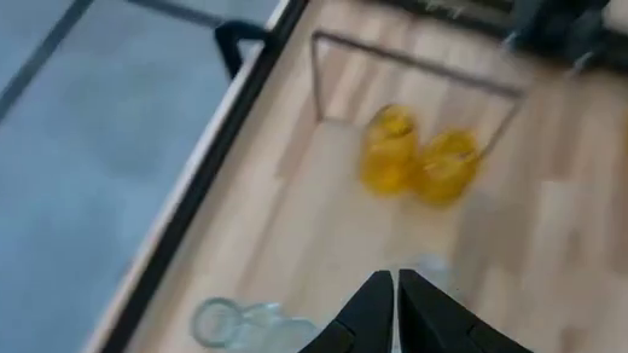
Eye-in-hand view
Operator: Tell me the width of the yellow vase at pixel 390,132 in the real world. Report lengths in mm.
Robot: Approx. 51 mm
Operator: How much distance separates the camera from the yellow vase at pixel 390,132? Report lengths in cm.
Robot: Approx. 36.0 cm
